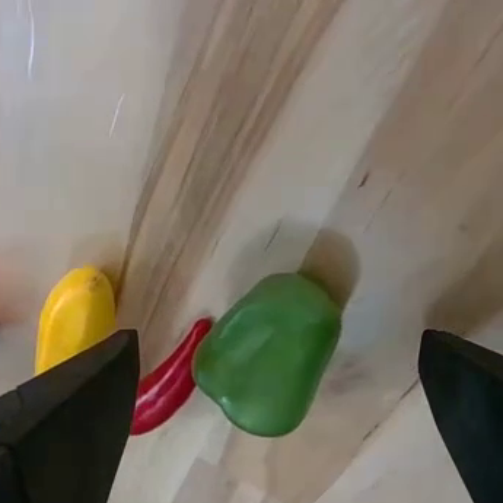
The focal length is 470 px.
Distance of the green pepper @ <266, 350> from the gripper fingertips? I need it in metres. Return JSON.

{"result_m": 0.008}

